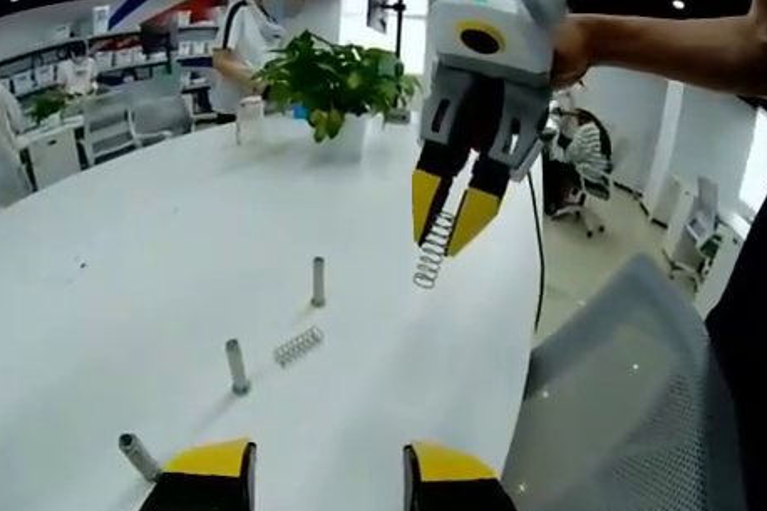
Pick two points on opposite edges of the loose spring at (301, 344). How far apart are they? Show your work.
Real size ≈ 5.5 cm
Endpoints: (275, 361), (321, 332)
Size in the image = √((321 − 275)² + (361 − 332)²) = 54 px
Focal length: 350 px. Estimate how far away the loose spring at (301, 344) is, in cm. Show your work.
Distance from the camera = focal length × real size / size in the image = 350 × 5.5 / 54 = 35.6 cm
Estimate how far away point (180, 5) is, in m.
4.046
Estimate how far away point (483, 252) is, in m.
0.522
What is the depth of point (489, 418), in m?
0.281
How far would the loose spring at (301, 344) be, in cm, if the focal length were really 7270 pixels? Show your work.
Distance from the camera = focal length × real size / size in the image = 7270 × 5.5 / 54 = 740.5 cm
